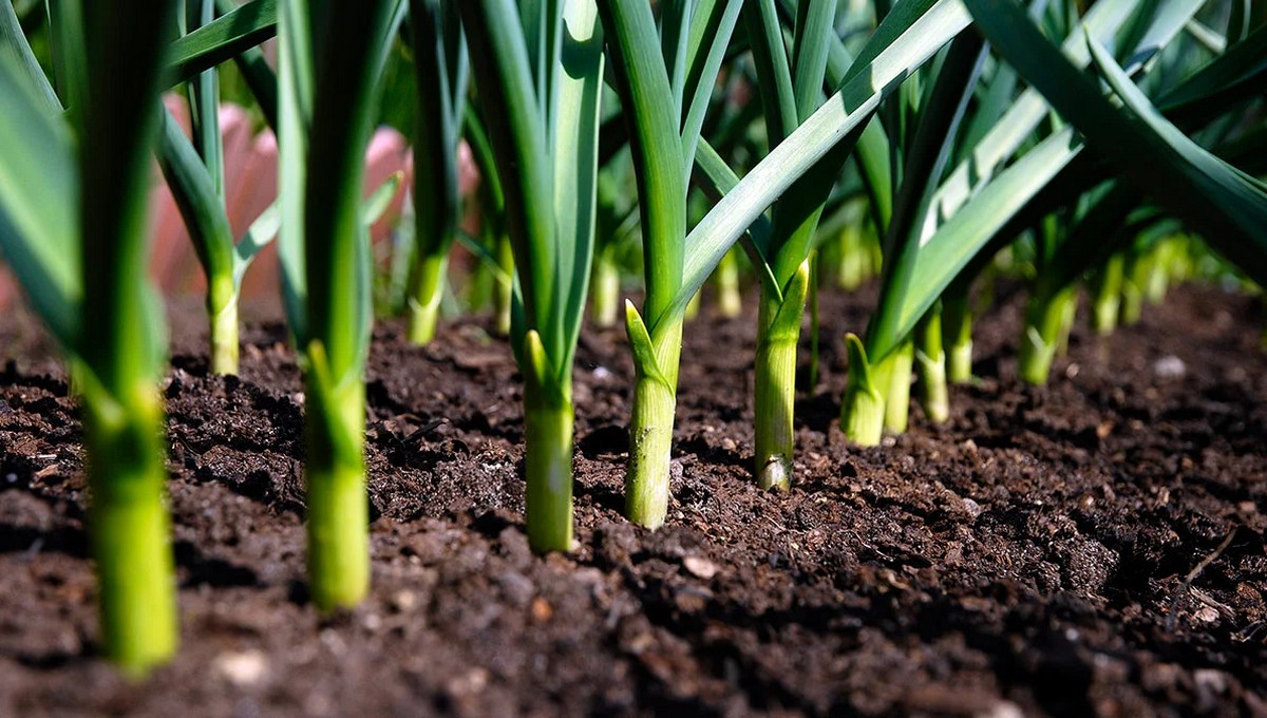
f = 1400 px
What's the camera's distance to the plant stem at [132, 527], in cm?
57.6 cm
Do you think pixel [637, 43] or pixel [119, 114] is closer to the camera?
pixel [119, 114]
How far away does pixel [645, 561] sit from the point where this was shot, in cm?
70.1 cm
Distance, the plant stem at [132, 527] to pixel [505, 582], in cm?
16.6 cm
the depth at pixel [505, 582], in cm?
64.5 cm
